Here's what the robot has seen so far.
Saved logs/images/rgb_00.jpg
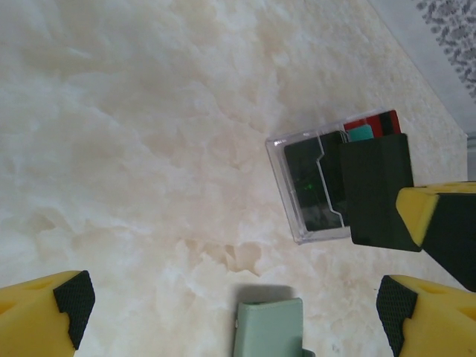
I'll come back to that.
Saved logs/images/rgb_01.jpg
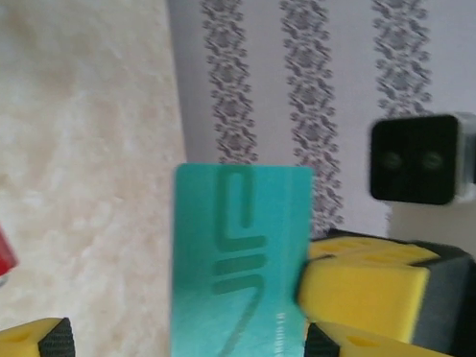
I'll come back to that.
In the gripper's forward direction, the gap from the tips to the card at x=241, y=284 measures 2 cm.
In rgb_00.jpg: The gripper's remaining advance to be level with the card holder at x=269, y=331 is 9 cm.
